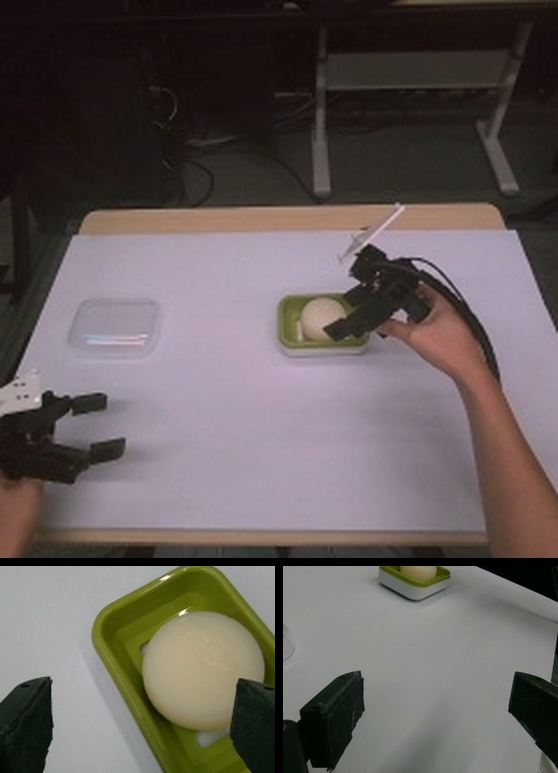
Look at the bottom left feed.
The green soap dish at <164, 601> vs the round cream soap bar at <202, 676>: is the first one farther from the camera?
yes
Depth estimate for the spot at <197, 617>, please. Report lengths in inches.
It's roughly 6.7 inches from the lens.
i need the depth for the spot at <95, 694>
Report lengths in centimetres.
Roughly 20.1 centimetres.
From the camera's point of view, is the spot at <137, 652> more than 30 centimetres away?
no
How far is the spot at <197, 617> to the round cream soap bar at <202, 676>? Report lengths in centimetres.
Approximately 3.6 centimetres.
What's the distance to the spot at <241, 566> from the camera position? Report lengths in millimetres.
227 millimetres, roughly.
